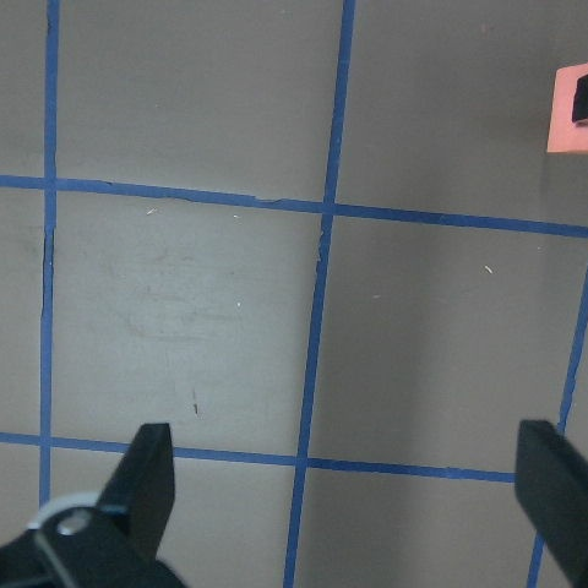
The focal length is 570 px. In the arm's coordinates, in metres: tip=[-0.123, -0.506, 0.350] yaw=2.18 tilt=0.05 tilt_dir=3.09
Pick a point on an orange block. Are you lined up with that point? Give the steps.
Orange block: pixel (569, 137)
Where the gripper would land: (311, 270)
Error right in the image ~ 0.191 m
Error up in the image ~ 0.106 m
Image right, in the arm's axes = (cos(yaw), sin(yaw)) = (cos(2.18), sin(2.18)) = (-0.572, 0.820)
Image up, in the arm's axes = (-sin(yaw), cos(yaw)) = (-0.820, -0.572)
Move = error right * image right + error up * image up = 0.191 * (-0.572, 0.820) + 0.106 * (-0.820, -0.572) = (-0.196, 0.096) m
Goal = tip + move = (-0.123, -0.506) + (-0.196, 0.096) = (-0.319, -0.410) m
Distance to move = sqrt((-0.196)**2 + 0.096**2) = 0.218 m
Lined up (within 0.02 m)? 0.218 >= 0.02, so no
